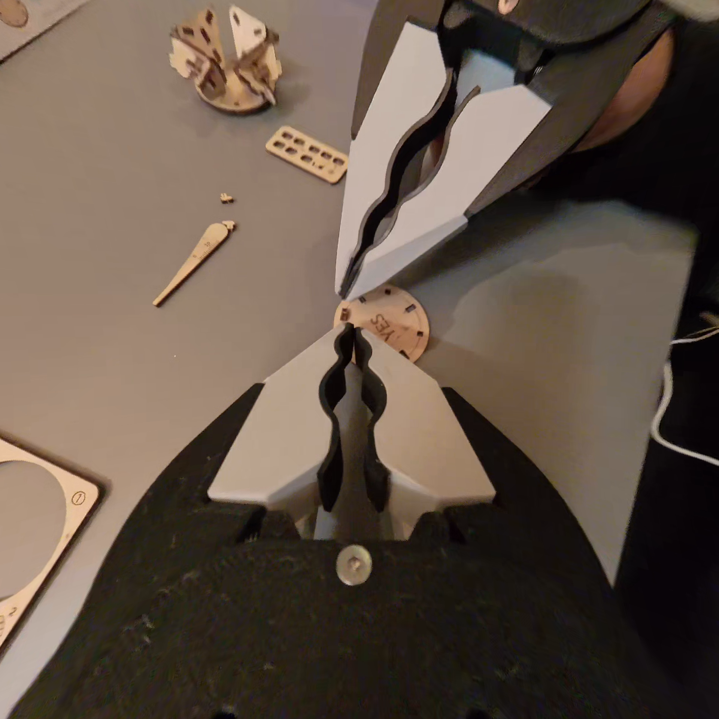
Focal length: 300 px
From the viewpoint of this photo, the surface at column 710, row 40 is 6.1 inches away.
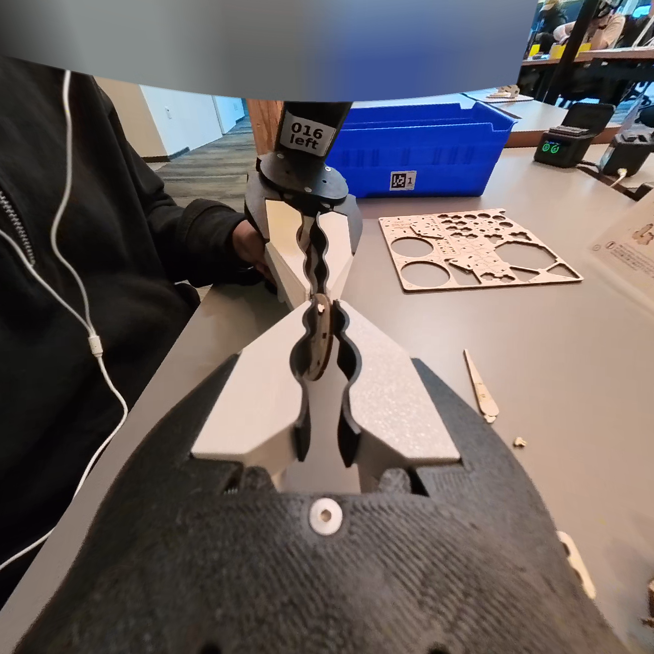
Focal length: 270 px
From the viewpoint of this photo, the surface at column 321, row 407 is 8.0 inches away.
